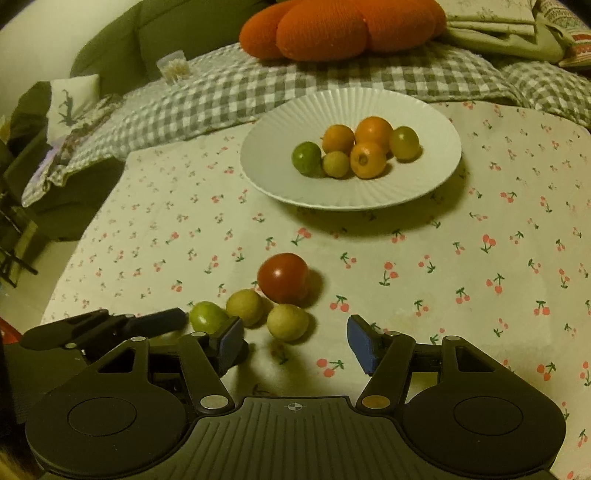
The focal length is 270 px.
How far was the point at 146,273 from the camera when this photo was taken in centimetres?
26.7

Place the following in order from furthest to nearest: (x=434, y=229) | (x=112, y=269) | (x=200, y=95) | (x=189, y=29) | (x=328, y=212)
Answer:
(x=189, y=29)
(x=200, y=95)
(x=112, y=269)
(x=328, y=212)
(x=434, y=229)

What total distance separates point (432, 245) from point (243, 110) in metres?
0.334

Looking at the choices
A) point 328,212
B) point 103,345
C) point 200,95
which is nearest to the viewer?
point 103,345

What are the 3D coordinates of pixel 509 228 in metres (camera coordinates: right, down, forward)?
(0.179, -0.022, 0.181)

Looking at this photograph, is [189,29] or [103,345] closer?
[103,345]

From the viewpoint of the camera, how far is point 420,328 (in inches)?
6.42

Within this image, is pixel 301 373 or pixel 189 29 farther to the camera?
pixel 189 29

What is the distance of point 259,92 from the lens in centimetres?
36.4

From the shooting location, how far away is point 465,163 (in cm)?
23.6

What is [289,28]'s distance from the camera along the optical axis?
28.6 centimetres

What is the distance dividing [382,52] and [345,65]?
2.81 inches

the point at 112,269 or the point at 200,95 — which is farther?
the point at 200,95

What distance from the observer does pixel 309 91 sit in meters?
0.342

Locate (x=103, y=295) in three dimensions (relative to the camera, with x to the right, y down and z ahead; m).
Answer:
(-0.230, 0.048, 0.268)

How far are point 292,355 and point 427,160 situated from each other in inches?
7.90

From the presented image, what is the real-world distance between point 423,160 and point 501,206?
0.085 meters

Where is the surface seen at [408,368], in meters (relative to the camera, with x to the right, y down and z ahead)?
(0.033, 0.034, 0.072)

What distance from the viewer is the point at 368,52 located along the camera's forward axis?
1.103 ft

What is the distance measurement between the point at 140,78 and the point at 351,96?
41.13 inches

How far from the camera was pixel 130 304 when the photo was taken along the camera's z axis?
247 millimetres

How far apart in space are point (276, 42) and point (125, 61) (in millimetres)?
962

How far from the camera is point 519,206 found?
0.620 ft
